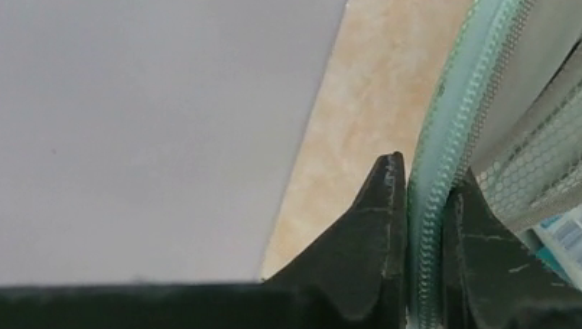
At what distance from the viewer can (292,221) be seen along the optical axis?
0.490m

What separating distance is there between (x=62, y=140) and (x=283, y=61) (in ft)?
0.552

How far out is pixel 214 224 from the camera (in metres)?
0.459

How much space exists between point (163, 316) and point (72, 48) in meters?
0.338

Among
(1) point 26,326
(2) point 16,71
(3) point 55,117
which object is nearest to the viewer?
(1) point 26,326

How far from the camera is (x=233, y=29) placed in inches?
16.82

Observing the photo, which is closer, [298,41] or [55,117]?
[55,117]

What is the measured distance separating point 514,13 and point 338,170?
372 millimetres

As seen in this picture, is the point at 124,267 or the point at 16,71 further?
the point at 124,267

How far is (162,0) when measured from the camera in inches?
15.04

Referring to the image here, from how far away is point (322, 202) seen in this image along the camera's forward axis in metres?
0.477

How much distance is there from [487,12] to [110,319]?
8.9 centimetres

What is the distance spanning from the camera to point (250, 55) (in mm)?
444

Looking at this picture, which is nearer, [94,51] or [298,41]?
[94,51]

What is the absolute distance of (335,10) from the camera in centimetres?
49.5

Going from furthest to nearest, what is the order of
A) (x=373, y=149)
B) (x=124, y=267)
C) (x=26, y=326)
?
(x=373, y=149), (x=124, y=267), (x=26, y=326)

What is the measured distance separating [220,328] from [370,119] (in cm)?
43.1

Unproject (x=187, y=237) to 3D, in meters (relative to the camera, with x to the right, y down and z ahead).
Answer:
(-0.065, 0.047, 0.443)

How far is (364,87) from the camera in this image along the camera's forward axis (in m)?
0.475

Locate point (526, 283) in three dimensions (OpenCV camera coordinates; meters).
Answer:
(0.029, 0.015, 0.076)

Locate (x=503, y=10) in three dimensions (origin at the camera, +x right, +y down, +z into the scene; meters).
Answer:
(0.037, -0.027, 0.104)

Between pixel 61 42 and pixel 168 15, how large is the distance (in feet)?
0.218

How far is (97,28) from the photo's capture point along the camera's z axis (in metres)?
0.358
